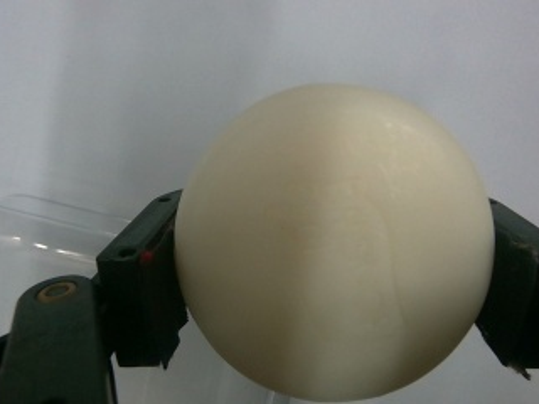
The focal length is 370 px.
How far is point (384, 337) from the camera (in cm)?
7.1
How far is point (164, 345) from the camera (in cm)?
7.5
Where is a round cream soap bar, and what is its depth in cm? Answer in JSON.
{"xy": [336, 226], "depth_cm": 6.8}
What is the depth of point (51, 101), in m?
0.14
